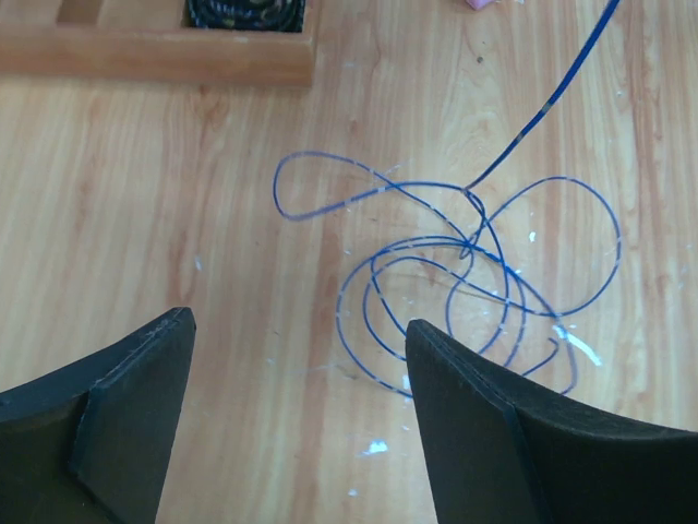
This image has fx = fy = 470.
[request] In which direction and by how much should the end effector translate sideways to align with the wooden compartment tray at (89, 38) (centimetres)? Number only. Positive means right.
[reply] -14.5
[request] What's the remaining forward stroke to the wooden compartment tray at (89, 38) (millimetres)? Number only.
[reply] 232
